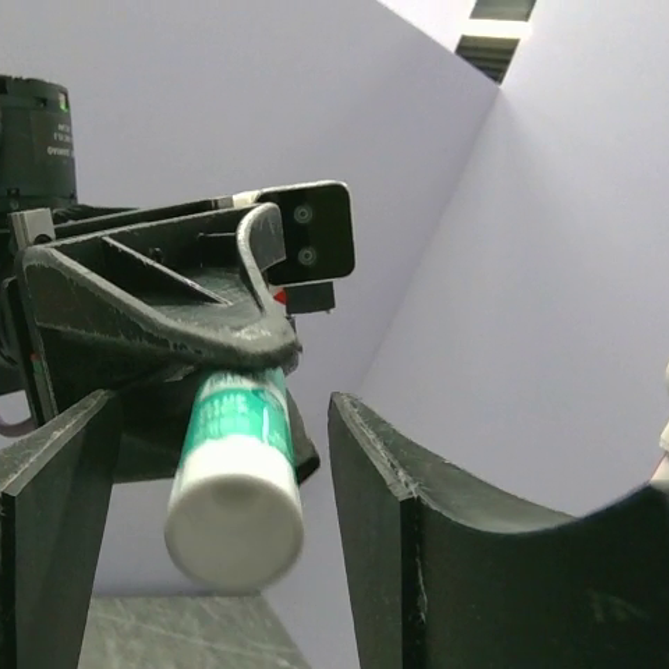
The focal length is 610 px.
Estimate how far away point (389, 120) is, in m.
0.817
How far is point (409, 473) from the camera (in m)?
0.091
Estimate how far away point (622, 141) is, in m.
0.704
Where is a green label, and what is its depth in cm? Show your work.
Position in the image: (240, 410)
Endpoints: (193, 413), (286, 417)
Size in the image = √((286 − 193)² + (417 − 413)²) = 93 px
Physical size ≈ 1.7 cm
Depth = focal length × physical size / size in the image = 610 × 1.7 / 93 = 11.2 cm
